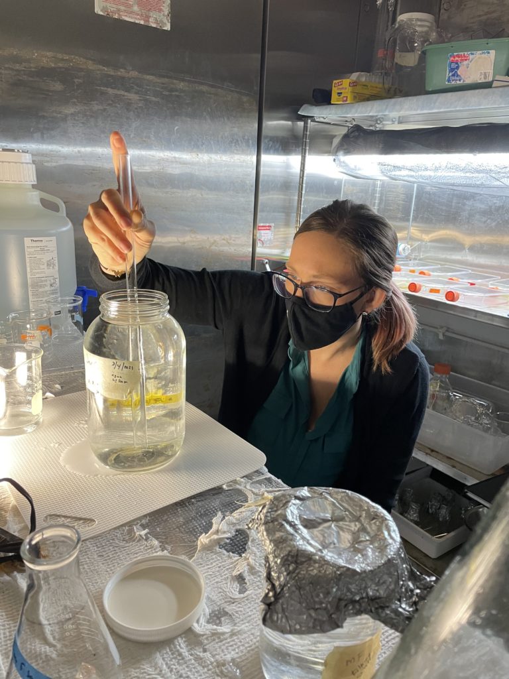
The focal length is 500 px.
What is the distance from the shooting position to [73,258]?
1547 millimetres

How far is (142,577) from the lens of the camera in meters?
0.56

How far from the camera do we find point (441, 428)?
1.79m

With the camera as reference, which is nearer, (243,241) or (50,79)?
(50,79)

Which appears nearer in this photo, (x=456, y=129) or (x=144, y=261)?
(x=144, y=261)

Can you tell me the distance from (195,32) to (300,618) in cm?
178

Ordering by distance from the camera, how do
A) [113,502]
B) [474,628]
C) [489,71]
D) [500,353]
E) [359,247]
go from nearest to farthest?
[474,628], [113,502], [359,247], [489,71], [500,353]

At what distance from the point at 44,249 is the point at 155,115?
2.20ft

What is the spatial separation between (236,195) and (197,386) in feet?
2.58

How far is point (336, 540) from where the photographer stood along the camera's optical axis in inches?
16.2

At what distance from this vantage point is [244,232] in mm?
2020

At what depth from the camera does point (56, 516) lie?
0.63 m

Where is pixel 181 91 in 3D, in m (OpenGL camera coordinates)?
(-0.24, 0.84, -1.67)

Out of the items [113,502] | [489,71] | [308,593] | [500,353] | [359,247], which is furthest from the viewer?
[500,353]

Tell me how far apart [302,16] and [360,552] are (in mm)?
2031

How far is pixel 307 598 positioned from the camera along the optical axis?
1.23ft

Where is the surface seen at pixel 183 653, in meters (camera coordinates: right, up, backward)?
(-0.07, -0.30, -0.48)

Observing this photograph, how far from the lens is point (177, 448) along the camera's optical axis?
2.61 feet

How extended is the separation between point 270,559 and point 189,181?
5.27 feet

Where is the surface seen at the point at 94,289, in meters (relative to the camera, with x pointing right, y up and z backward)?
(-0.54, 0.17, -1.67)

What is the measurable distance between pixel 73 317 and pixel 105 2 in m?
0.93

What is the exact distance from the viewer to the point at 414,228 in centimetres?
200

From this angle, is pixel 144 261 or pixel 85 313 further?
pixel 85 313
